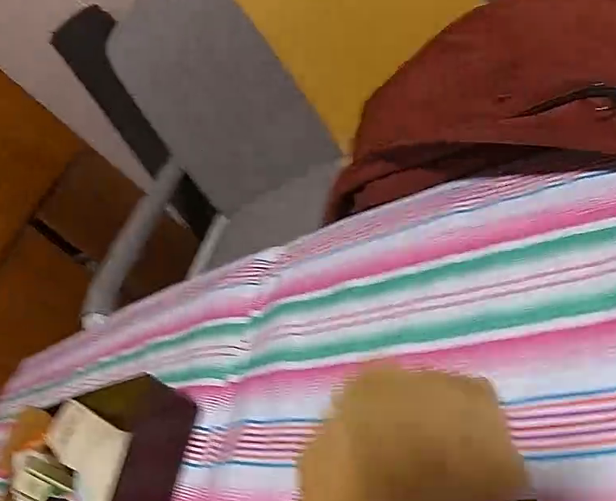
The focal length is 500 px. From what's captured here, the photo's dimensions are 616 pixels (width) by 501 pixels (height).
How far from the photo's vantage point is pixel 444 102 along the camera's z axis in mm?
366

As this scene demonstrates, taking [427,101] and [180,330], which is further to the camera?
[180,330]

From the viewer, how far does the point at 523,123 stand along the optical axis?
29.3cm

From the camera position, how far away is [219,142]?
1.056 metres

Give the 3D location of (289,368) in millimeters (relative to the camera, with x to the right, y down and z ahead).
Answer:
(-13, 81, 338)

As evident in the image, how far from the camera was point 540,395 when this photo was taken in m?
0.214

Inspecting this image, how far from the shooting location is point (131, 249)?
965 mm

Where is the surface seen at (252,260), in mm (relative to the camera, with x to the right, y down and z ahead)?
(-54, 10, 491)

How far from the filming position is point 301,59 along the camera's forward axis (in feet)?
2.846

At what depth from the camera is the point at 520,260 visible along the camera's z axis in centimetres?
27.6

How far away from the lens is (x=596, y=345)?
0.211m

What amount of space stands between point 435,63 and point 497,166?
0.375 feet

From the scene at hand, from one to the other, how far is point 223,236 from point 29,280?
0.592 metres

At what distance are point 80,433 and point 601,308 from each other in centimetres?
39.2

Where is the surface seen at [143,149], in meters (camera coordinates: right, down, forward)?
(-0.425, -0.280, 1.251)

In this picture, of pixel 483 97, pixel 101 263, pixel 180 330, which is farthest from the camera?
pixel 101 263

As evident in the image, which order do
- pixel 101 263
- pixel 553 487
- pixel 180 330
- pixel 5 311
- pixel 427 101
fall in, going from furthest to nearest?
pixel 101 263, pixel 5 311, pixel 180 330, pixel 427 101, pixel 553 487

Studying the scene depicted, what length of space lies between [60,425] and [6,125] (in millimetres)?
1267

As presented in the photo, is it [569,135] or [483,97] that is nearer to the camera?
[569,135]

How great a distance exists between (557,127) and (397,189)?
0.500 feet

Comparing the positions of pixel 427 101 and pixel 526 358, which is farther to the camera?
pixel 427 101

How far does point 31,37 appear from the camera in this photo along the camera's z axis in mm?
1248

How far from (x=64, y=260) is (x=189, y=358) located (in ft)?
3.558
